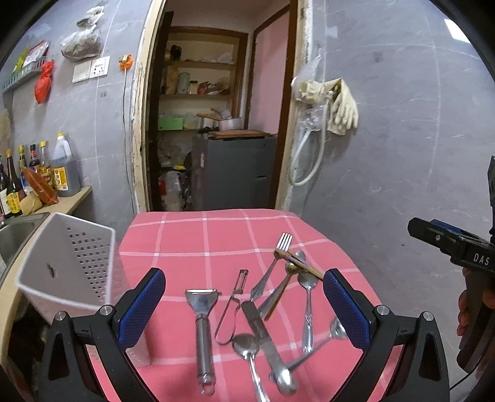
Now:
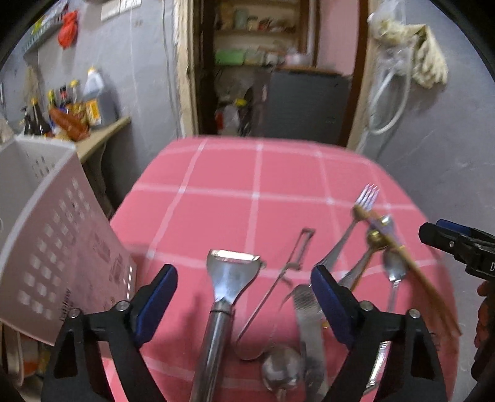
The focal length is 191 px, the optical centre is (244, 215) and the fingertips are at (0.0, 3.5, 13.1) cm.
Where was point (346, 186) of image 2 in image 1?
[268, 238]
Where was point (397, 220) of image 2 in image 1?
[309, 252]
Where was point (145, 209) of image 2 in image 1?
[133, 270]
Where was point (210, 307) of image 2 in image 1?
[194, 319]
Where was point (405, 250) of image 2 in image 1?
[314, 269]
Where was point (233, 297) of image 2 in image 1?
[207, 312]
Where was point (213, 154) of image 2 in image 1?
[172, 226]
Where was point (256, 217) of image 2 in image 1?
[209, 267]
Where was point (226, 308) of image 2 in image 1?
[204, 317]
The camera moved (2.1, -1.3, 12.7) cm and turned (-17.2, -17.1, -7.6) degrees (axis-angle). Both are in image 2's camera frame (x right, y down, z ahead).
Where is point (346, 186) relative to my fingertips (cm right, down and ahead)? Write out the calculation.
Same point in image 1: (268, 238)
Lens distortion: too large to triangulate
Depth ~ 25.4 cm
Right of the camera ~ 15.3 cm
Down from the camera ~ -4.3 cm
Offset = (right, down, depth) - fingertips = (15.3, -4.3, 25.4) - (0.0, 3.5, 13.1) = (15.3, -7.8, 12.3) cm
Between the fingers? no
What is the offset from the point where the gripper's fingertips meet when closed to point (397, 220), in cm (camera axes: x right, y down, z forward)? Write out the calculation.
Same point in image 1: (309, 252)
Lens distortion: too large to triangulate
Depth ~ 20.6 cm
Right of the camera ~ 21.8 cm
Down from the camera ~ 0.8 cm
Offset = (right, down, depth) - fingertips = (21.8, 0.8, 20.6) - (0.0, 3.5, 13.1) = (21.8, -2.7, 7.5) cm
Between the fingers? no
